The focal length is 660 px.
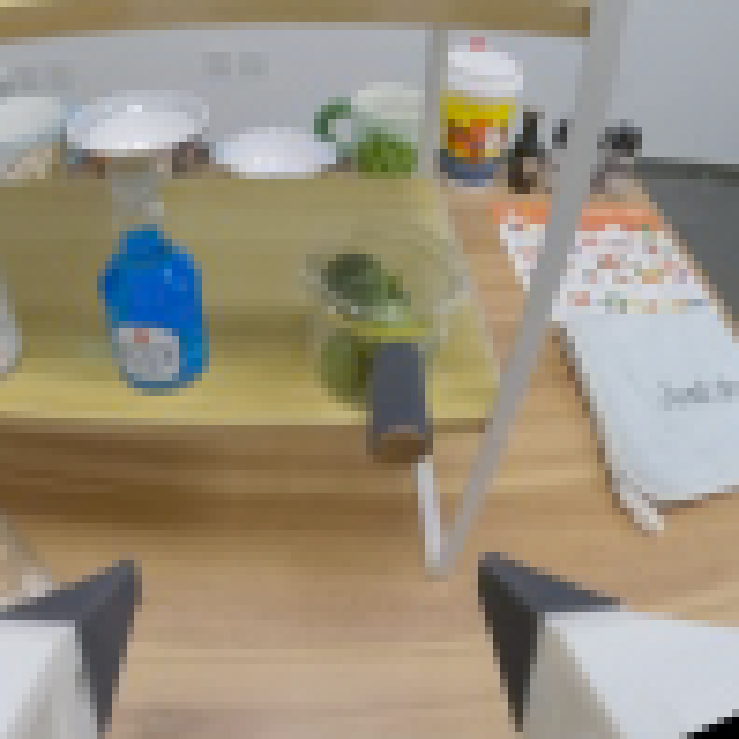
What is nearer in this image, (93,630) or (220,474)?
(93,630)

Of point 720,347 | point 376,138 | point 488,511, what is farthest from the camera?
point 376,138

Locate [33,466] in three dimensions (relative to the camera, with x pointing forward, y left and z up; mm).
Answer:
(412, 230, -76)

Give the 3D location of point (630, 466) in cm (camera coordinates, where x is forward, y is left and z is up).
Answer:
(43.0, -18.3, -7.3)

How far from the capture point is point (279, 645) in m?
0.351

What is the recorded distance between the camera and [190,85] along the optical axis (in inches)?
75.57

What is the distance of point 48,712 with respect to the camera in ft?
0.252

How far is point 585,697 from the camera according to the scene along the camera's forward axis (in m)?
0.079

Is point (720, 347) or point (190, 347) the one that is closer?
point (190, 347)

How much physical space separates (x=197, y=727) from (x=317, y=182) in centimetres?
33.2

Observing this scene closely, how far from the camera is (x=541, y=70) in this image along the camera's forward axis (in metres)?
1.991

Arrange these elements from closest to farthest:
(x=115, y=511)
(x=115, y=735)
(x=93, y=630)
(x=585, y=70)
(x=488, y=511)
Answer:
(x=93, y=630)
(x=585, y=70)
(x=115, y=735)
(x=115, y=511)
(x=488, y=511)

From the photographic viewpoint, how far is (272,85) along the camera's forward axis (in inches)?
76.98

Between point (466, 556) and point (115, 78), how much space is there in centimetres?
201.3

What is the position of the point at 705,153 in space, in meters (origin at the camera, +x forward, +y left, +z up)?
(2.285, -1.387, 0.803)

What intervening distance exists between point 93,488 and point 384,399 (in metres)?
0.278

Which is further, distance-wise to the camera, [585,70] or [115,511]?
[115,511]

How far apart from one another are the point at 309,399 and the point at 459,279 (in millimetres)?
79

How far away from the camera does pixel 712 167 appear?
2.310 m

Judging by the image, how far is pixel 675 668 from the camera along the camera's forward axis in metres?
0.078

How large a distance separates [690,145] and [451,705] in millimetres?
2506

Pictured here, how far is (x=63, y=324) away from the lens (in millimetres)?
291

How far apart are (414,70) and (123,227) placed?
1.976 meters
